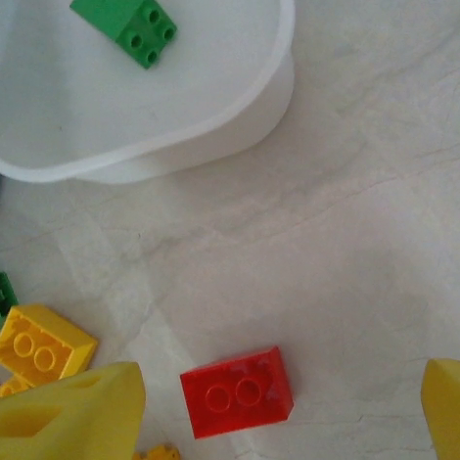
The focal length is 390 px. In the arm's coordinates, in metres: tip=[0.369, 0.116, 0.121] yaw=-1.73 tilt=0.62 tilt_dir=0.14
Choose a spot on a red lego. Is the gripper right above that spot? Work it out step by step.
Red lego: pixel (236, 391)
Going straight down, the gripper lands at: (324, 330)
Offset right in the picture ≈ -0.041 m
Offset up in the picture ≈ -0.027 m
Picture right, in the arm's axes = (cos(yaw), sin(yaw)) = (cos(-1.73), sin(-1.73)) = (-0.159, -0.987)
Picture up, in the arm's axes = (-sin(yaw), cos(yaw)) = (0.987, -0.159)
Move = offset right × picture right + offset up × picture up = -0.041 × (-0.159, -0.987) + (-0.027) × (0.987, -0.159) = (-0.020, 0.045) m
Target = tip + move = (0.369, 0.116) + (-0.020, 0.045) = (0.349, 0.161) m
Distance to move = √((-0.020)² + 0.045²) = 0.049 m
Lined up (within 0.02 m)? 0.049 ≥ 0.02, so no
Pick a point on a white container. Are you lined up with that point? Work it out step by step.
White container: pixel (260, 93)
Going straight down, the gripper lands at: (324, 330)
Offset right in the picture ≈ -0.016 m
Offset up in the picture ≈ 0.097 m
Picture right, in the arm's axes = (cos(yaw), sin(yaw)) = (cos(-1.73), sin(-1.73)) = (-0.159, -0.987)
Picture up, in the arm's axes = (-sin(yaw), cos(yaw)) = (0.987, -0.159)
Move = offset right × picture right + offset up × picture up = -0.016 × (-0.159, -0.987) + 0.097 × (0.987, -0.159) = (0.098, 0.000) m
Target = tip + move = (0.369, 0.116) + (0.098, 0.000) = (0.467, 0.116) m
Distance to move = √(0.098² + 0.000²) = 0.098 m
Lined up (within 0.02 m)? 0.098 ≥ 0.02, so no
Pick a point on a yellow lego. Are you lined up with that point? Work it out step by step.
Yellow lego: pixel (39, 345)
Going straight down, the gripper lands at: (324, 330)
Offset right in the picture ≈ -0.156 m
Offset up in the picture ≈ -0.008 m
Picture right, in the arm's axes = (cos(yaw), sin(yaw)) = (cos(-1.73), sin(-1.73)) = (-0.159, -0.987)
Picture up, in the arm's axes = (-sin(yaw), cos(yaw)) = (0.987, -0.159)
Move = offset right × picture right + offset up × picture up = -0.156 × (-0.159, -0.987) + (-0.008) × (0.987, -0.159) = (0.017, 0.155) m
Target = tip + move = (0.369, 0.116) + (0.017, 0.155) = (0.386, 0.271) m
Distance to move = √(0.017² + 0.155²) = 0.156 m
Lined up (within 0.02 m)? 0.156 ≥ 0.02, so no
